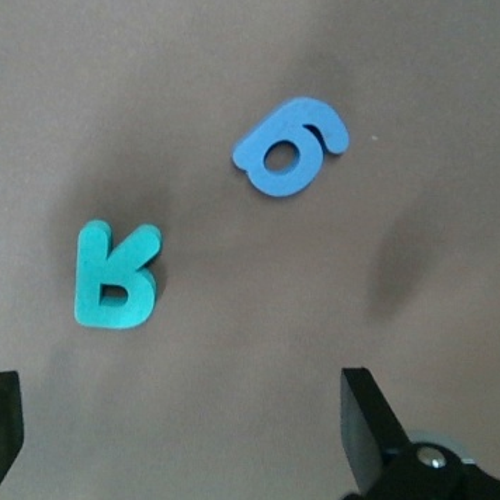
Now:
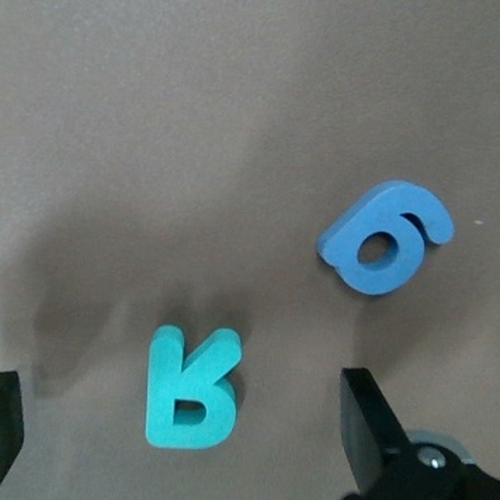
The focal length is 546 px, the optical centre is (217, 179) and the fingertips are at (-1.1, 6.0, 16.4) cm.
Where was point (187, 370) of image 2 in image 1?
[111, 258]
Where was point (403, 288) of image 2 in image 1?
[303, 192]
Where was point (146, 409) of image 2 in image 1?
[75, 292]
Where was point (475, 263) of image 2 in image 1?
[369, 173]
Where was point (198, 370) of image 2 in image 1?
[121, 258]
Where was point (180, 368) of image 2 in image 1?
[105, 257]
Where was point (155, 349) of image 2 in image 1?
[83, 239]
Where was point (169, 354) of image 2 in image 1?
[96, 244]
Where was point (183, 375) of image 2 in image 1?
[108, 263]
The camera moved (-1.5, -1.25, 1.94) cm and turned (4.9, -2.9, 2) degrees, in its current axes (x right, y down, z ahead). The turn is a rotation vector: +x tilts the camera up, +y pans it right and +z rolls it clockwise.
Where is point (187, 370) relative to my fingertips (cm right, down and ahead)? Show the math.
In image 1: (111, 258)
Lens distortion: small
With the camera's turn undone = (111, 258) rotated by (-4.9, 2.9, -2) degrees = (142, 309)
Disparity in y = 309 - 370 = -61 px
Pixels from centre = 309 - 179 = 130 px
Depth = (focal length * move down - pixels from centre * move ahead) / disparity = (546 * (-1.25) - 130 * 1.94) / (-61) = (-682.5 - 252.2) / (-61) = -934.7 / (-61) = 15.3 cm
Right of the camera = (x - centre x) * depth / focal length = (187 - 217) * 15.3 / 546 = -0.8 cm
Down from the camera = (y - centre y) * depth / focal length = (370 - 179) * 15.3 / 546 = 5.4 cm
Offset = (right, down, depth) - fingertips = (-0.8, 5.4, 15.3) - (-1.1, 6.0, 16.4) = (0.3, -0.6, -1.1) cm
Would the fingertips close on that exact spot? yes
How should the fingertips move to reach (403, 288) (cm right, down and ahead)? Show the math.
In image 1: (303, 192)
Lens distortion: small
With the camera's turn undone = (303, 192) rotated by (-4.9, 2.9, -2) degrees = (333, 236)
Disparity in x = 333 - 403 = -70 px
Pixels from centre = 333 - 217 = 116 px
Depth = (focal length * move right - pixels from centre * move ahead) / disparity = (546 * (-1.5) - 116 * 1.94) / (-70) = (-819 - 225.04) / (-70) = -1044.04 / (-70) = 14.9 cm
Right of the camera = (x - centre x) * depth / focal length = (403 - 217) * 14.9 / 546 = 5.1 cm
Down from the camera = (y - centre y) * depth / focal length = (288 - 179) * 14.9 / 546 = 3.0 cm
Offset = (right, down, depth) - fingertips = (5.1, 3.0, 14.9) - (-1.1, 6.0, 16.4) = (6.2, -3.0, -1.5) cm
Would the fingertips close on that exact spot? no
